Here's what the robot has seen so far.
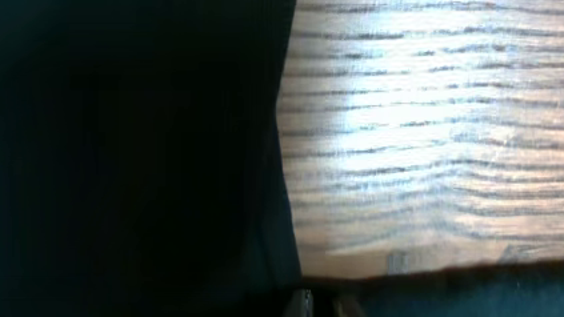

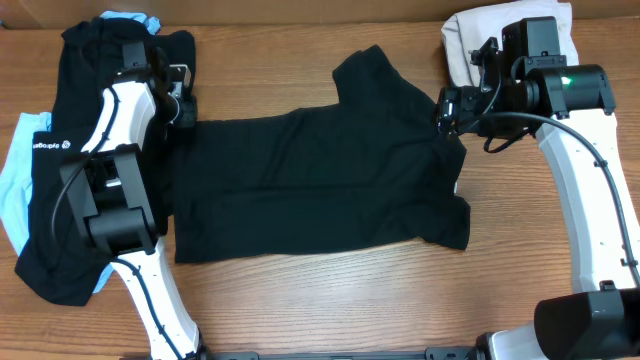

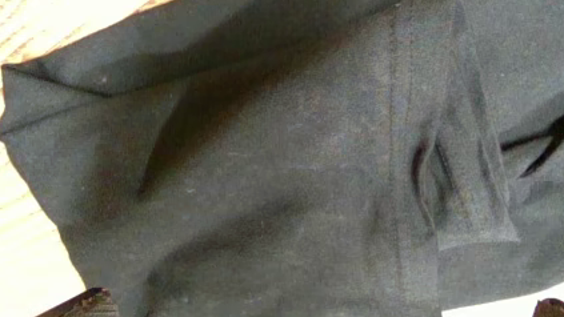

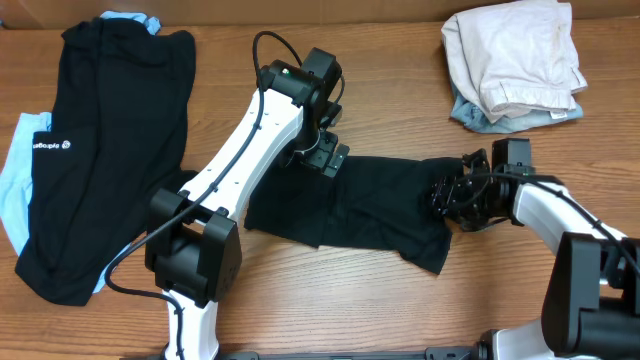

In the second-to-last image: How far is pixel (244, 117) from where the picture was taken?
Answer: 18.0 cm.
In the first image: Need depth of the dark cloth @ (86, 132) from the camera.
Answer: 9.5 cm.
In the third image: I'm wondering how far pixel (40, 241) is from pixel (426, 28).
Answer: 21.0 cm.
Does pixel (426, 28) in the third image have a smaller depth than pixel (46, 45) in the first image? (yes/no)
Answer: No.
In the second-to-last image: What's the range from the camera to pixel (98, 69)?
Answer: 19.3 cm.
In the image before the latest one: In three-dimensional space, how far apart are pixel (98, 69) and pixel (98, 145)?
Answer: 3.4 cm.
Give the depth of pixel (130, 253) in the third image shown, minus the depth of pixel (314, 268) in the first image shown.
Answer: 10.7 cm.
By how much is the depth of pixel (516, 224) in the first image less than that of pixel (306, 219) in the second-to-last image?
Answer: 9.9 cm.
